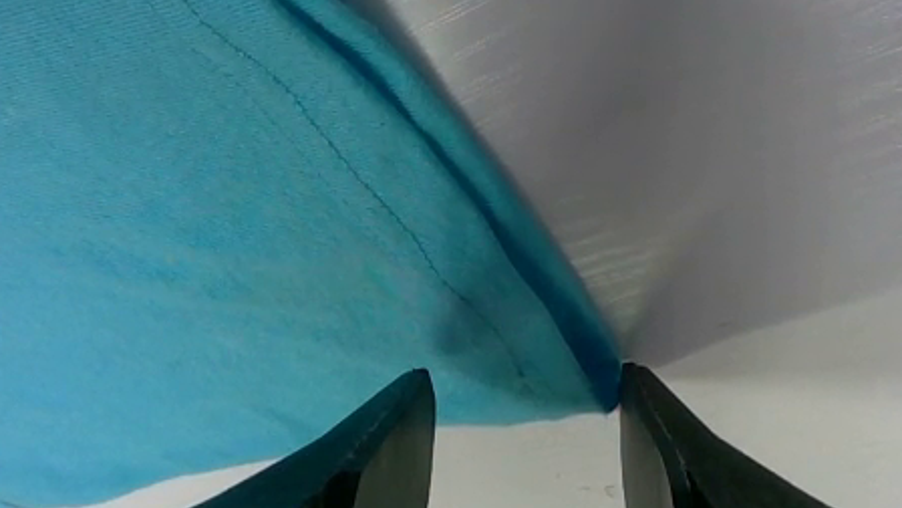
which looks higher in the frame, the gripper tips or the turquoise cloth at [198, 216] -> the turquoise cloth at [198, 216]
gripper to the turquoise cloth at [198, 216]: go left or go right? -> left
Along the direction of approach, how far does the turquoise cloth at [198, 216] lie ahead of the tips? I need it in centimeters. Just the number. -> 2.1
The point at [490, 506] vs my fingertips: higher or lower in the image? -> lower
